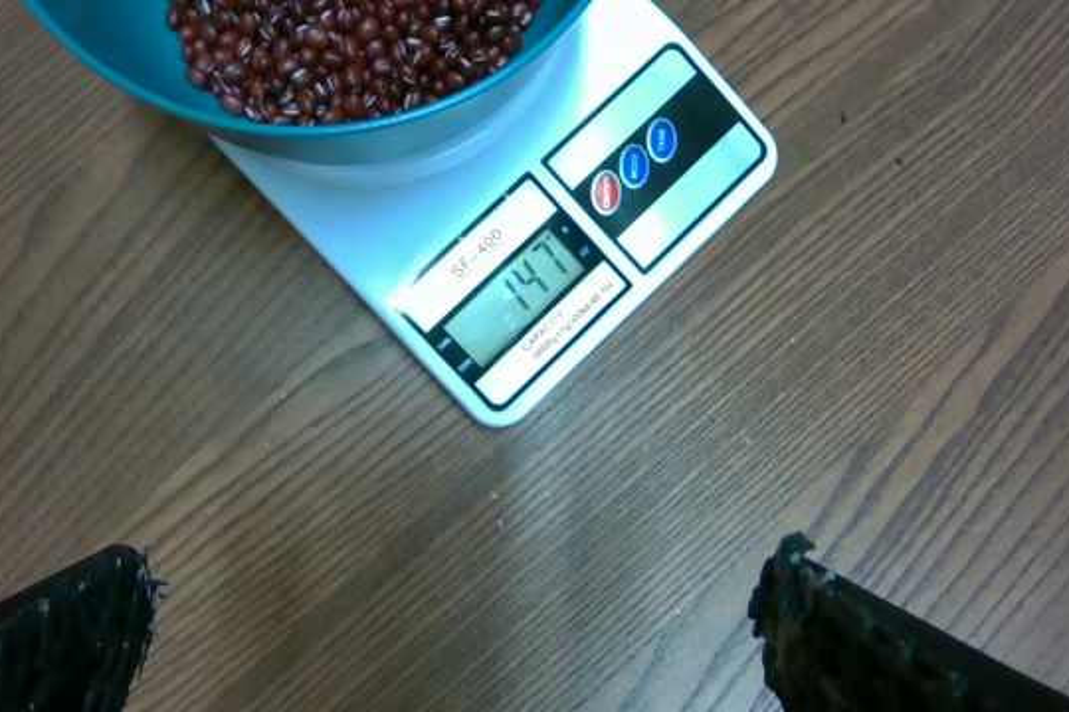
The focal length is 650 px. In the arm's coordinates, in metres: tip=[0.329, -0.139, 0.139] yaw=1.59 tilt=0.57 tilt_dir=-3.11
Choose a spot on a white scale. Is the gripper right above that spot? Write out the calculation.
White scale: at (503, 240)
Spot straight below the gripper: (463, 492)
Offset right in the picture ≈ 0.014 m
Offset up in the picture ≈ 0.090 m
Picture right, in the arm's axes = (cos(yaw), sin(yaw)) = (cos(1.59), sin(1.59)) = (-0.019, 1.000)
Picture up, in the arm's axes = (-sin(yaw), cos(yaw)) = (-1.000, -0.019)
Move = offset right × picture right + offset up × picture up = 0.014 × (-0.019, 1.000) + 0.090 × (-1.000, -0.019) = (-0.090, 0.012) m
Target = tip + move = (0.329, -0.139) + (-0.090, 0.012) = (0.239, -0.127) m
Distance to move = √((-0.090)² + 0.012²) = 0.091 m
Lined up (within 0.02 m)? 0.091 ≥ 0.02, so no
